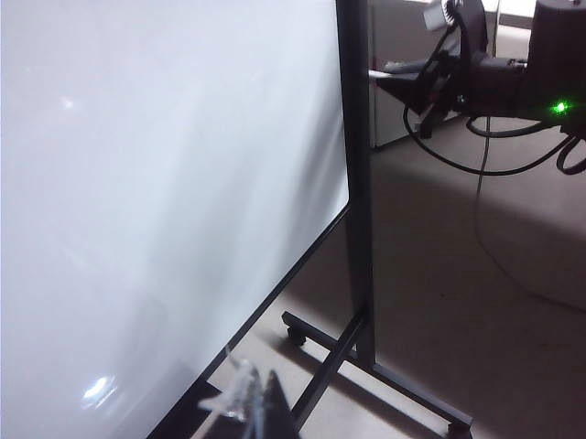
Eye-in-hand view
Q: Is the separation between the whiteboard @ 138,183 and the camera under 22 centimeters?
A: no
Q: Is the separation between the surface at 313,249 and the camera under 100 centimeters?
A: yes
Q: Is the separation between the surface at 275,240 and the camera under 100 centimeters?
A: yes
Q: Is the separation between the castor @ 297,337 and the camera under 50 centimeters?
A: no
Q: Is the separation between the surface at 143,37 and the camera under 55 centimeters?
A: yes
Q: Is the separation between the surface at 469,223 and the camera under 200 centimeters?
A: yes
